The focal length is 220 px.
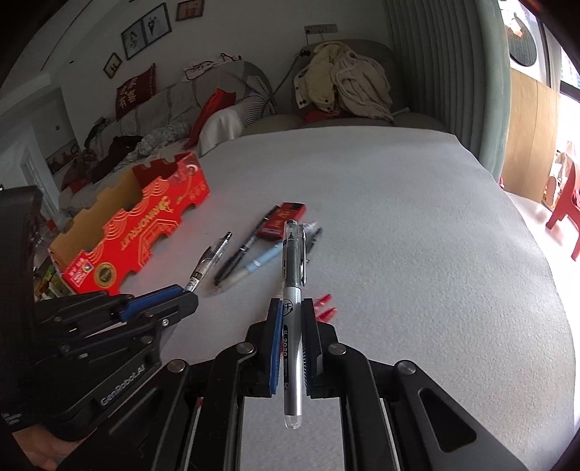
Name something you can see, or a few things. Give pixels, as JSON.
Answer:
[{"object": "clear cap", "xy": [292, 259]}]

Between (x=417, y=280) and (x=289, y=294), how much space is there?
136mm

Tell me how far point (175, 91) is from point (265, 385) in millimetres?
2128

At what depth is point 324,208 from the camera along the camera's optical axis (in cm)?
29.2

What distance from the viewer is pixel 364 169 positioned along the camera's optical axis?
14.00 inches

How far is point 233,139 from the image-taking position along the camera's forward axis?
0.664 meters

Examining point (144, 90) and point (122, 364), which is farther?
point (144, 90)

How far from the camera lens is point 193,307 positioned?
0.519 feet

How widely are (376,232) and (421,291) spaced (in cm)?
8.9

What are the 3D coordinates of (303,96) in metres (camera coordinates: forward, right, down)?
(1.082, 0.069, -0.885)

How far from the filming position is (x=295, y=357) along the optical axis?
0.107m

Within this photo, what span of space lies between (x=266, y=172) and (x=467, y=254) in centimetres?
36.2

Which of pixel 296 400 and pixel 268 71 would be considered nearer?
pixel 296 400

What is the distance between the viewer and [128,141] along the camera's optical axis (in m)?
1.487

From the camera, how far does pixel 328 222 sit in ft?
0.885

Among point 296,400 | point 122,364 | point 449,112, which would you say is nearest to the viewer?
point 122,364

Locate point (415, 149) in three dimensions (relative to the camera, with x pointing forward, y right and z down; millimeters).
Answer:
(400, 270, -217)

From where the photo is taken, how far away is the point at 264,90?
1378mm
